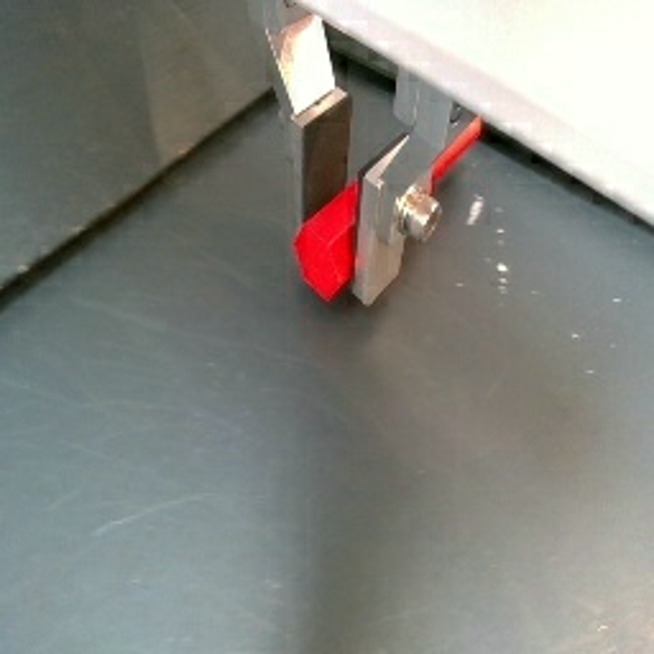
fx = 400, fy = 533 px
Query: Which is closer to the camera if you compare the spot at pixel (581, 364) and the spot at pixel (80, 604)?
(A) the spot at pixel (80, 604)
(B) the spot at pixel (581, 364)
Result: (A) the spot at pixel (80, 604)
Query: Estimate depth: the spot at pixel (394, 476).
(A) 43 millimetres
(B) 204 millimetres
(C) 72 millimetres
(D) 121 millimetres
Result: (D) 121 millimetres
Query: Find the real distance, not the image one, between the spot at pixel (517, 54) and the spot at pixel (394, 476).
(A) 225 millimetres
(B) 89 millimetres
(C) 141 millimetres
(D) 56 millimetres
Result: (B) 89 millimetres
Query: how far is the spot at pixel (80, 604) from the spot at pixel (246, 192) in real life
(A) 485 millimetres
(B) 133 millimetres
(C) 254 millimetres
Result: (B) 133 millimetres
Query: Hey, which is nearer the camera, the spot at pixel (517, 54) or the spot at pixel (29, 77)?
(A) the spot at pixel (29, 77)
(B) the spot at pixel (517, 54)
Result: (B) the spot at pixel (517, 54)
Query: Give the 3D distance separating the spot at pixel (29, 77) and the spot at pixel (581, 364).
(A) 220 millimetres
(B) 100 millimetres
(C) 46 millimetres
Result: (A) 220 millimetres
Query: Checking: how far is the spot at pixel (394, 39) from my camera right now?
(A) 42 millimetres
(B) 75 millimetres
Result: (B) 75 millimetres
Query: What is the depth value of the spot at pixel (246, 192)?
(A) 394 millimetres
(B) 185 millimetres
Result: (B) 185 millimetres
